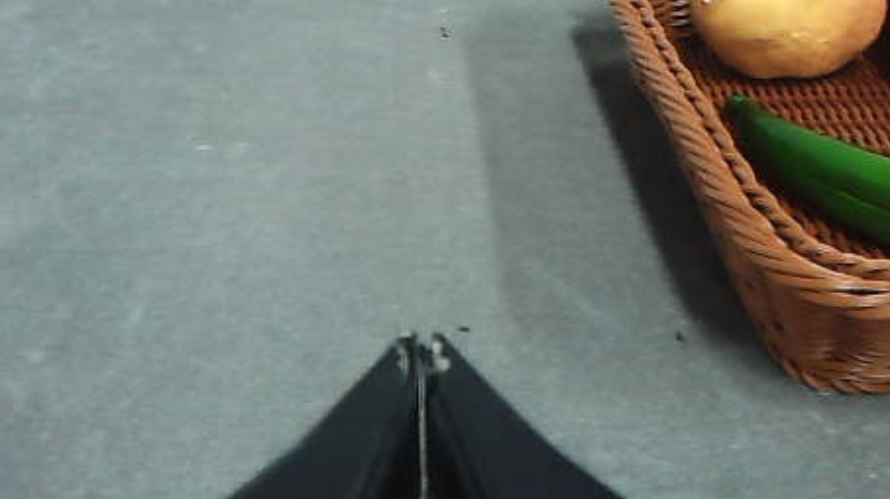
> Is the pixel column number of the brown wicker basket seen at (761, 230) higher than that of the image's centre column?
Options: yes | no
yes
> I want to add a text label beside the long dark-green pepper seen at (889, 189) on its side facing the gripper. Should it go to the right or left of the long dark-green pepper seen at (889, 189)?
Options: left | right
left
